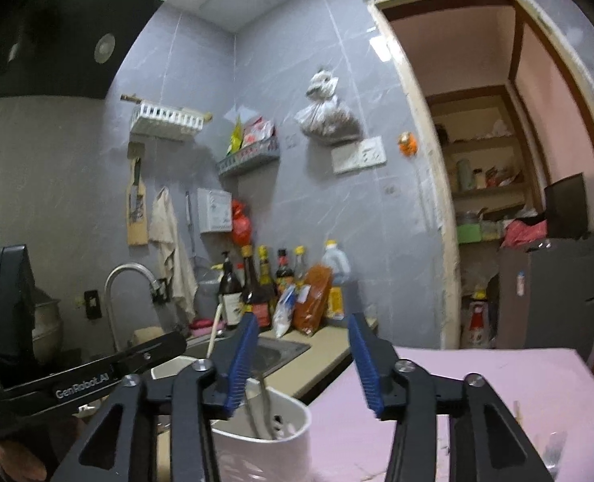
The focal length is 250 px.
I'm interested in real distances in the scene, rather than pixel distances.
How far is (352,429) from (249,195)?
35.71 inches

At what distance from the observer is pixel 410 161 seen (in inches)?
24.95

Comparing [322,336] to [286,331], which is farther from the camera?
[286,331]

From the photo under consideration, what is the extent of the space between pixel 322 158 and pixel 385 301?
1.636 feet

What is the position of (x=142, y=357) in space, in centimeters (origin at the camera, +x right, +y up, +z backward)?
(-9.9, -7.3, -12.2)

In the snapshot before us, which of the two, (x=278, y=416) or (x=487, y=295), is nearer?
(x=278, y=416)

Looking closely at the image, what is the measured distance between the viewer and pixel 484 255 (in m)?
1.46

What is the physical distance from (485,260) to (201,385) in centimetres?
200.7

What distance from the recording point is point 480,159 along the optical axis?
1.48 metres

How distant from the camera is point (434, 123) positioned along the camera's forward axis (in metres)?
1.66

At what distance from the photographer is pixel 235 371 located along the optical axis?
74 millimetres

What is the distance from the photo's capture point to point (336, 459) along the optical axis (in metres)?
0.20

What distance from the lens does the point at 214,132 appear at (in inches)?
37.42

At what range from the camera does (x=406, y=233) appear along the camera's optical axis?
2.136 ft

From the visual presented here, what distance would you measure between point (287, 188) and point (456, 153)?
157.1cm

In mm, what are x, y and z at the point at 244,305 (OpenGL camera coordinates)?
(-159, -194, -720)

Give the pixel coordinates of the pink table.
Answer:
[532,395]

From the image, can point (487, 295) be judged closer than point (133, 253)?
No
